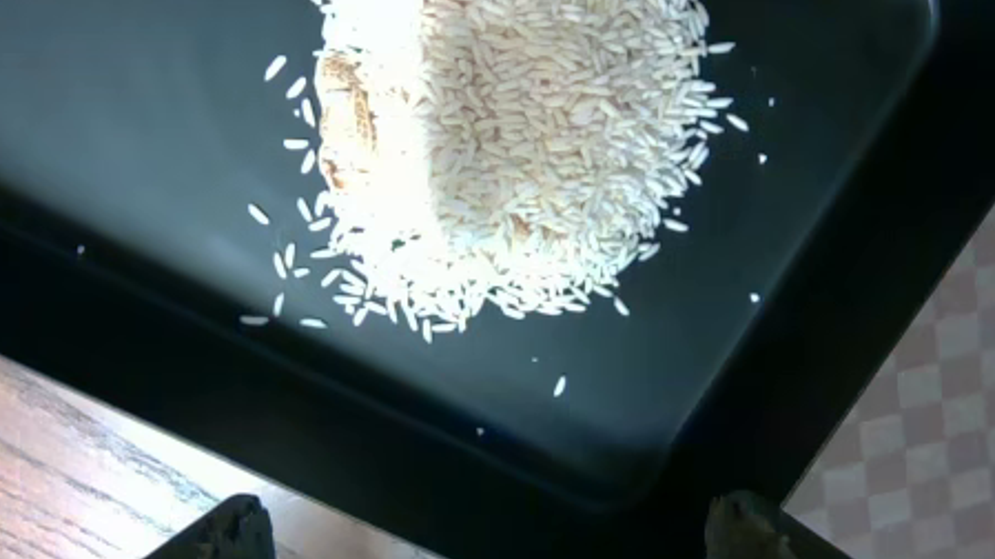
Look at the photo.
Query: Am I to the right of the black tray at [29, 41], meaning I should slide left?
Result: yep
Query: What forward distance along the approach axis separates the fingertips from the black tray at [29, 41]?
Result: roughly 0.108 m
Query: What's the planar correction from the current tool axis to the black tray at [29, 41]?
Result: 0.109 m left / 0.048 m up
